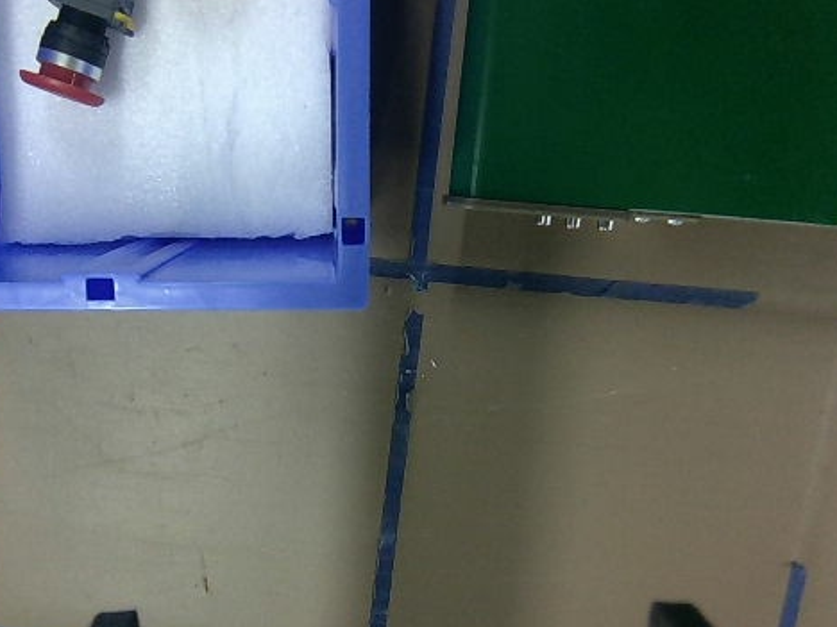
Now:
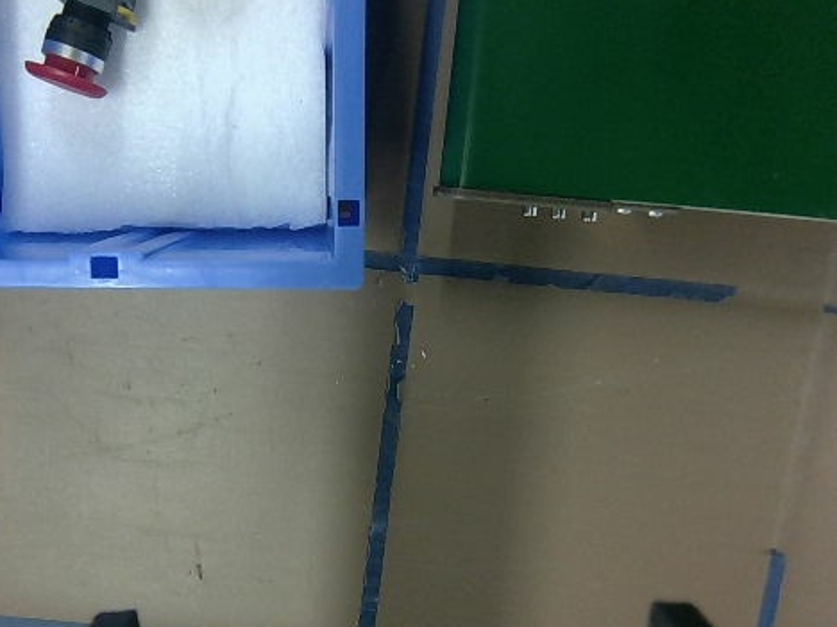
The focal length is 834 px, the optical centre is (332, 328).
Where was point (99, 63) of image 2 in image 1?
[96, 71]
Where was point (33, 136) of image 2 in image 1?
[29, 145]
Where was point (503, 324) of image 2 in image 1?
[515, 333]
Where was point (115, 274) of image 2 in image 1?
[111, 296]
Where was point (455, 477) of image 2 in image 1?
[466, 489]
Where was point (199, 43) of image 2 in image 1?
[199, 48]
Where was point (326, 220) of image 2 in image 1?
[332, 230]
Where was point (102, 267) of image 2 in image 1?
[98, 288]
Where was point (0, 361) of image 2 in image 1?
[1, 373]
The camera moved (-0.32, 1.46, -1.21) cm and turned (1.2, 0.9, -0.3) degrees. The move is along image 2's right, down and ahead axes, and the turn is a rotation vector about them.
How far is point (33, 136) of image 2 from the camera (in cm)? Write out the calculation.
Same point in image 1: (29, 145)
Lens distortion: small
With the camera's turn undone = (29, 145) rotated by (-1.2, -0.9, 0.3) degrees = (16, 161)
Parallax in y = 161 - 136 = 25 px
Pixels from centre = 161 - 328 = -167 px
Depth = (focal length · move down - pixels from centre · move ahead) / parallax = (834 · 1.46 - (-167) · (-1.21)) / 25 = (1217.64 - 202.07) / 25 = 1015.57 / 25 = 40.6 cm
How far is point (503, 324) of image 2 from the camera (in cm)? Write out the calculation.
Same point in image 1: (515, 333)
Lens distortion: small
With the camera's turn undone = (515, 333) rotated by (-1.2, -0.9, 0.3) degrees = (501, 351)
Parallax in y = 351 - 324 = 27 px
Pixels from centre = 351 - 328 = 23 px
Depth = (focal length · move down - pixels from centre · move ahead) / parallax = (834 · 1.46 - 23 · (-1.21)) / 27 = (1217.64 - (-27.83)) / 27 = 1245.47 / 27 = 46.1 cm
